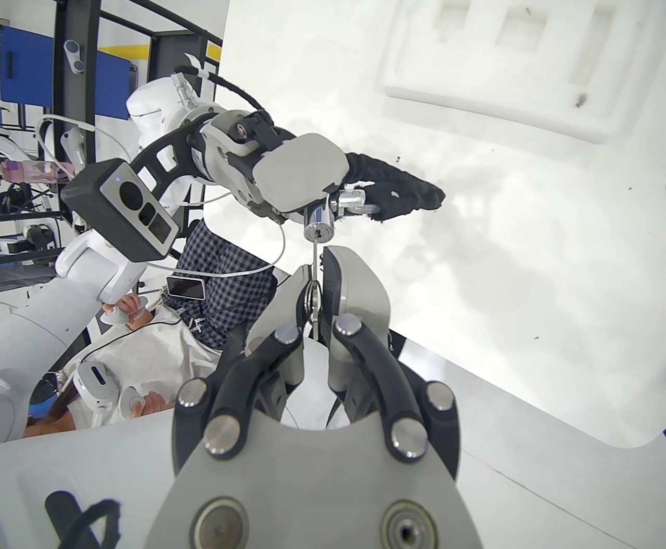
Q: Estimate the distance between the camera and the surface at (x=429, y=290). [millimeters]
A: 426
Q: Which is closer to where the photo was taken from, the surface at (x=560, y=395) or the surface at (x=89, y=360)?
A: surface at (x=560, y=395)
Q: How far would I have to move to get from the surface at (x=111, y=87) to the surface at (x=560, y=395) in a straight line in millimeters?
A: 2498
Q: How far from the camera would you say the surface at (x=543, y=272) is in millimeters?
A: 340
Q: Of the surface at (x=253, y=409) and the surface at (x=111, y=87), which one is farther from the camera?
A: surface at (x=111, y=87)
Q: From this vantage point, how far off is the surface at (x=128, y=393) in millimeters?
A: 634
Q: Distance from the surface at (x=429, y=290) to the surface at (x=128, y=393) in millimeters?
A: 799
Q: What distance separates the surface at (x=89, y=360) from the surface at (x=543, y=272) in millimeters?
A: 1122
